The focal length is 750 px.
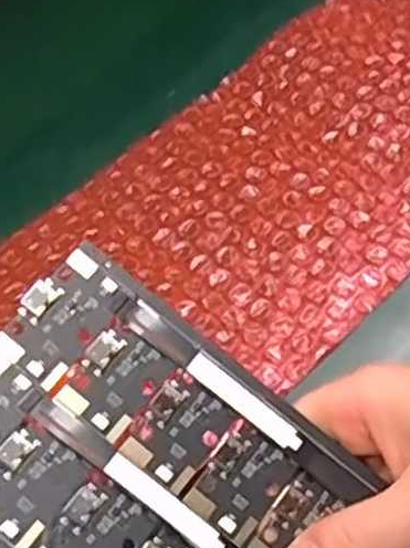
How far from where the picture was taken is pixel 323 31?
392 millimetres

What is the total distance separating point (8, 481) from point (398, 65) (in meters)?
0.28

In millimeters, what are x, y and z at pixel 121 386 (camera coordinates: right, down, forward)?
(-23, 31, 206)

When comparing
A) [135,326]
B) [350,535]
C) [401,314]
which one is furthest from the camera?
[401,314]

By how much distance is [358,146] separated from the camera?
1.142ft

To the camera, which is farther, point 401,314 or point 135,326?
point 401,314

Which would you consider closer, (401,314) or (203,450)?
(203,450)

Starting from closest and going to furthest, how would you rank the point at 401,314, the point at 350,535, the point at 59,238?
the point at 350,535, the point at 401,314, the point at 59,238

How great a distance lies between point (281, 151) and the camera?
1.154 feet

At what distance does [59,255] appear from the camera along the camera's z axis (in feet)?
1.07

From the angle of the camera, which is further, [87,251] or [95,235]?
[95,235]

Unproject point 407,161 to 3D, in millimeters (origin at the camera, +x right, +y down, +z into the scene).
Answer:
(91, -51, 338)

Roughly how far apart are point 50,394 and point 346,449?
84 millimetres

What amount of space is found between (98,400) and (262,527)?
5.7 cm

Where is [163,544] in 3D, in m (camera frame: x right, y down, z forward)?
(-0.011, 0.071, 0.195)

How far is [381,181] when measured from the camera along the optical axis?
33.6 centimetres

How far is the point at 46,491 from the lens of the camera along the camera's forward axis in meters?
0.19

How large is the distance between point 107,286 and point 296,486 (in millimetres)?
77

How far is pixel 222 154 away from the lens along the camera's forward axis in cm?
35.3

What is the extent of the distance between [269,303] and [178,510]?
0.403 ft

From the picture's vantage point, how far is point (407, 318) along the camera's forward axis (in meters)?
0.30

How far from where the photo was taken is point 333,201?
0.33 metres

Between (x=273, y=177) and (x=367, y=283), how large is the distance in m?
0.07
